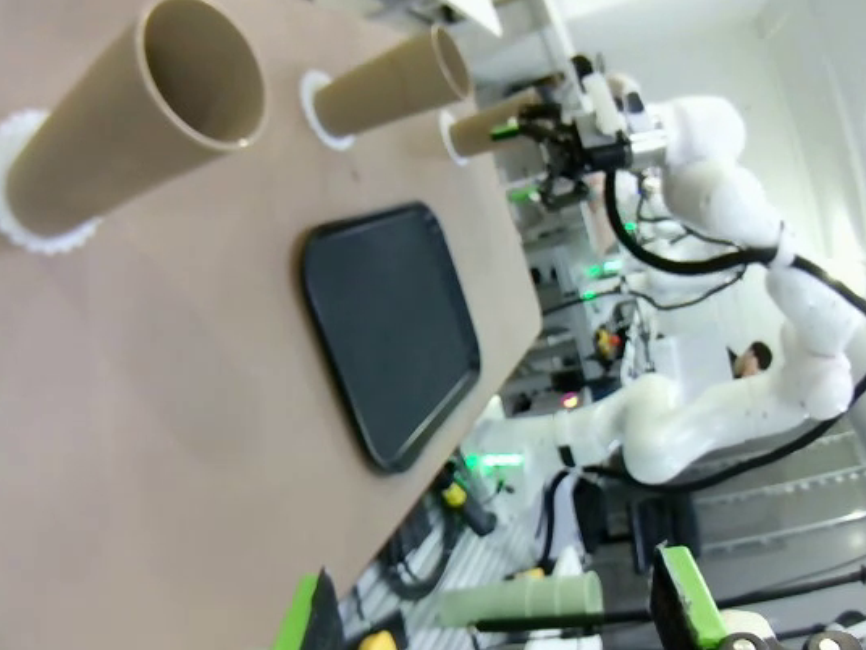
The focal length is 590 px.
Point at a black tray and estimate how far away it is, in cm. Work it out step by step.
Location: (385, 299)
Opposite edges: (357, 219), (432, 432)
Apparent span = sqrt((432 - 357)^2 + (432 - 219)^2) = 226 px
Physical span: about 25.6 cm
Distance = focal length * physical span / apparent span = 590 * 25.6 / 226 = 66.8 cm
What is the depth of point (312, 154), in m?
0.574
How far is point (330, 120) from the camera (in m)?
0.595
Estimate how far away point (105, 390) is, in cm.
32.0
